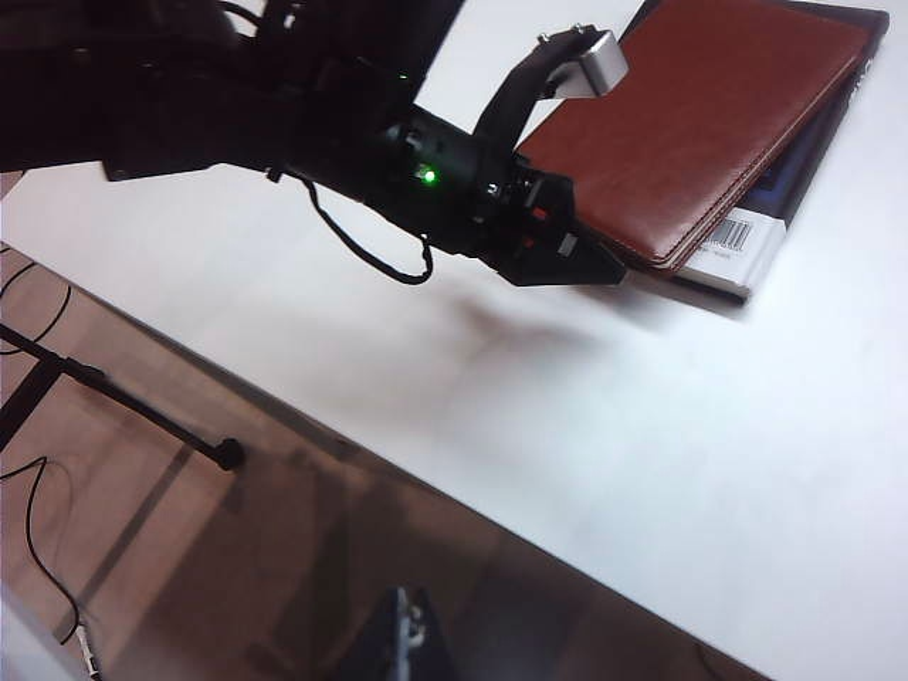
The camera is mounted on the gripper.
The red book at pixel x=695, y=119 is at a depth of 17.0 inches.
Counting only the direction the gripper points, the black book at pixel x=773, y=234 is ahead of the jaw tips by 12.6 inches.
The side of the gripper that the black book at pixel x=773, y=234 is on is the right.
To bring the tool in line with the red book at pixel x=695, y=119, nudge it right.
